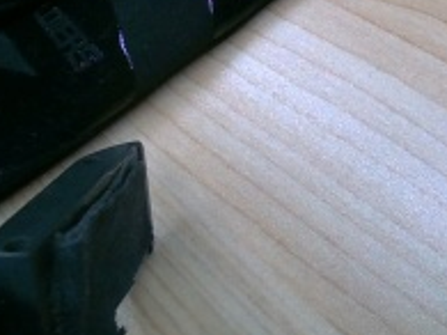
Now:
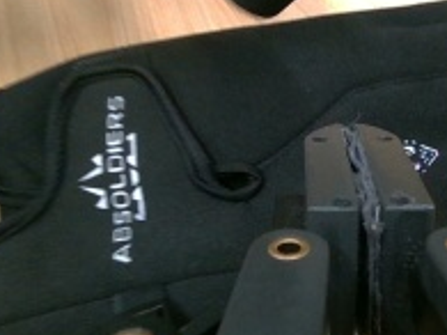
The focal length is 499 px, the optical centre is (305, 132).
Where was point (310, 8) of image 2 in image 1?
out of view
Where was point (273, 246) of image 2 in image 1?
on the gripper
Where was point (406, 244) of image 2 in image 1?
on the gripper
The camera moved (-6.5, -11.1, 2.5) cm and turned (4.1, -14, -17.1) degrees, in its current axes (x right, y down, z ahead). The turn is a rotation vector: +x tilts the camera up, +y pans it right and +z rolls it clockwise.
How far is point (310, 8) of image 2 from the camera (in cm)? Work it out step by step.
Same point in image 1: out of view, so can't triangulate
Depth by eye ≈ 20.4 cm
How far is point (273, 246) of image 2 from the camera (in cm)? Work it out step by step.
Same point in image 1: it moves with the camera, so can't triangulate
Depth by eye ≈ 6.8 cm
